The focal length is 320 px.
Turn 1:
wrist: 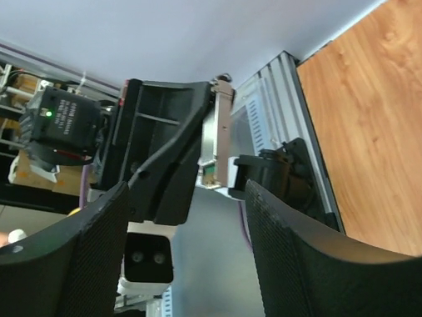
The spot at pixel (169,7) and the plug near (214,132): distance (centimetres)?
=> about 48.8 cm
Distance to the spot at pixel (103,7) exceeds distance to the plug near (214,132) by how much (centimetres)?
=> about 39.0 cm
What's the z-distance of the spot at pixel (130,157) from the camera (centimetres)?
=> about 22.5 cm
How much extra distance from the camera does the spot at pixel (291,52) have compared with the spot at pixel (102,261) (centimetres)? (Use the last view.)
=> about 59.8 cm
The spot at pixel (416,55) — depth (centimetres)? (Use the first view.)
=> about 47.5 cm
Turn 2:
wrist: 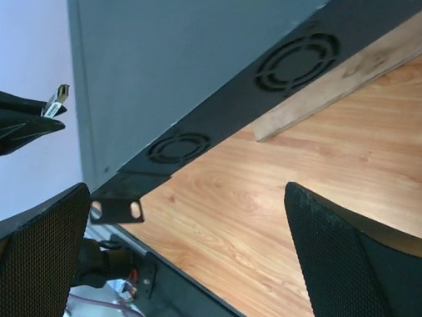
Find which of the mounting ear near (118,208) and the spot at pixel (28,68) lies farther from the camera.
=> the spot at pixel (28,68)
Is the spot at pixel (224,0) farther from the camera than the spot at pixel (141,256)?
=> no
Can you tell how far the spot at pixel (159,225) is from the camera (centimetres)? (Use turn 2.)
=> about 66.9 cm
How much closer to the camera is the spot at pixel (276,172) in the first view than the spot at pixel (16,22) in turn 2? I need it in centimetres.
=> 26.3 cm
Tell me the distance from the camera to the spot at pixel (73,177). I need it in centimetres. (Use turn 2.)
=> about 90.9 cm
